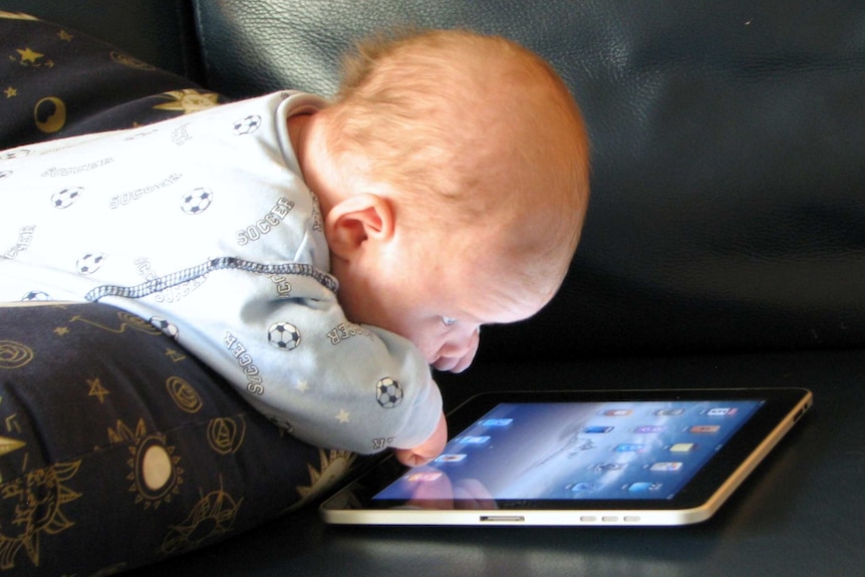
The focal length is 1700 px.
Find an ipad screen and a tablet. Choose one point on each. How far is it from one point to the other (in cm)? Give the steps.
Ipad screen: pixel (578, 451), depth ≈ 89.0 cm
Tablet: pixel (582, 457), depth ≈ 87.7 cm
Difference across the image ≈ 0.2 cm
Depth difference = 89.0 - 87.7 = 1.3 cm
Straight-line distance = √(difference across the image² + depth difference²) = √(0.2² + 1.3²) = 1.3 cm
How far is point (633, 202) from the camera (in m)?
1.074
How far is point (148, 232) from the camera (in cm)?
88.0
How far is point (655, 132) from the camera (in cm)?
106.9
